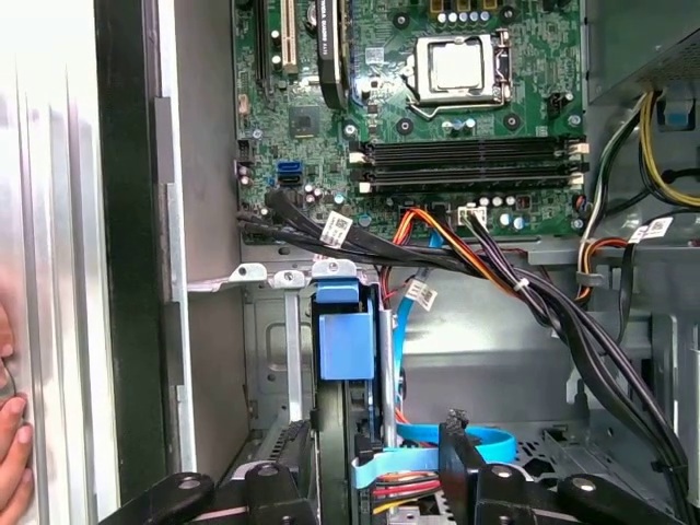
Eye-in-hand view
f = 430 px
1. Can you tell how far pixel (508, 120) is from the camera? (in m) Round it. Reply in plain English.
Pixel (508, 120) is at a depth of 0.30 m.
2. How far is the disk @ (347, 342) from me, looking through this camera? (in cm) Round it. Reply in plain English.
The disk @ (347, 342) sits 17 cm from the camera.
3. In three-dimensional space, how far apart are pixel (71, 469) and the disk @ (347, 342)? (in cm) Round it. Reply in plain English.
The real-world distance between pixel (71, 469) and the disk @ (347, 342) is approximately 31 cm.
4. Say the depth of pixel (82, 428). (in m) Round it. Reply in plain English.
Pixel (82, 428) has a depth from the camera of 0.34 m.
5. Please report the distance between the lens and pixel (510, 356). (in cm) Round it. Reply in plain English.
The depth of pixel (510, 356) is 33 cm.
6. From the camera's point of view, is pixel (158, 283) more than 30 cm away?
No
